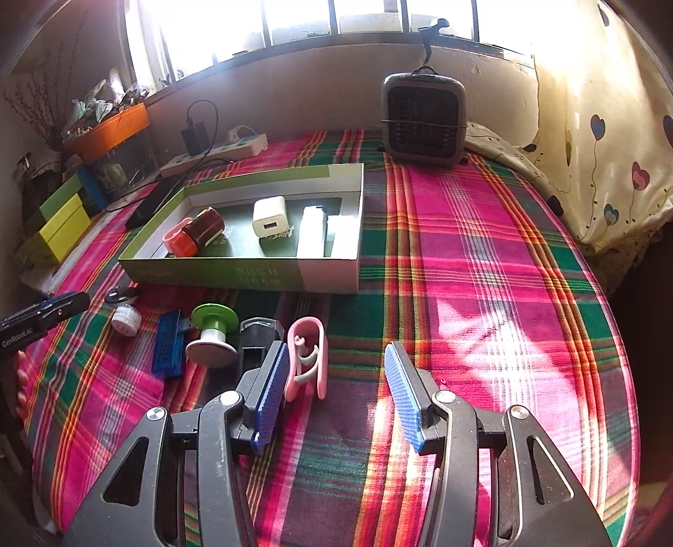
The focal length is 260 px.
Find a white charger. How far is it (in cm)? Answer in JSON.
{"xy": [270, 219], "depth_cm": 23.0}
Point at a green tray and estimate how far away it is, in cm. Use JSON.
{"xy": [236, 278], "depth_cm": 18.9}
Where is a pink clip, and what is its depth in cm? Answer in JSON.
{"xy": [309, 358], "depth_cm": 14.3}
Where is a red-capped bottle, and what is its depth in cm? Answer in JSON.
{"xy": [198, 236], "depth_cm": 21.6}
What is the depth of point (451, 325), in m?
0.158
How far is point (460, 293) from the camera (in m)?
0.175
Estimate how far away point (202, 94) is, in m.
0.433
